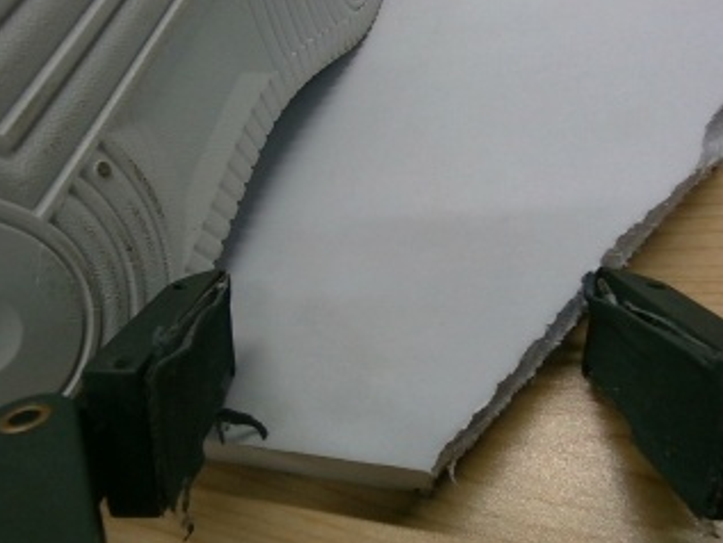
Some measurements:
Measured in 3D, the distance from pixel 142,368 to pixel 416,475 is 5.0 centimeters.
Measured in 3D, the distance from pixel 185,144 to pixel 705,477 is 10.4 centimeters.
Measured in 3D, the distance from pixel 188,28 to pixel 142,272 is 5.0 centimeters.
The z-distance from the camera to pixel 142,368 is 6.2 centimeters.
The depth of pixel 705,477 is 6.1 centimeters.
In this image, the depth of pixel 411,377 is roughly 9.5 centimeters.
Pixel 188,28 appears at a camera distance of 10.0 centimeters.
